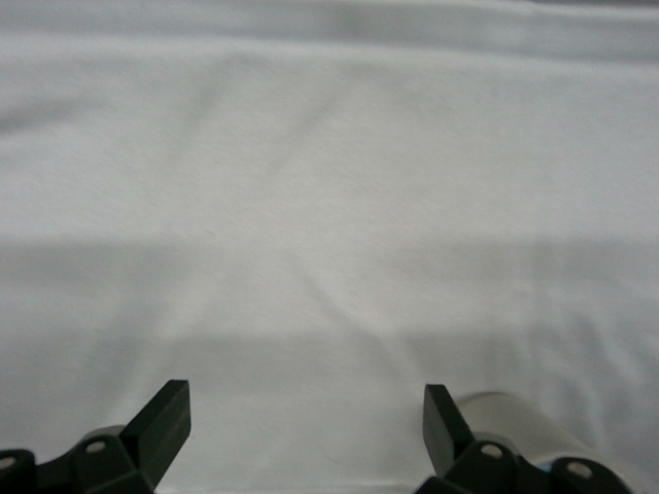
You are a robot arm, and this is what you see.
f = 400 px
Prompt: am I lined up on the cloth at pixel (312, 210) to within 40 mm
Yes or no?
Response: No.

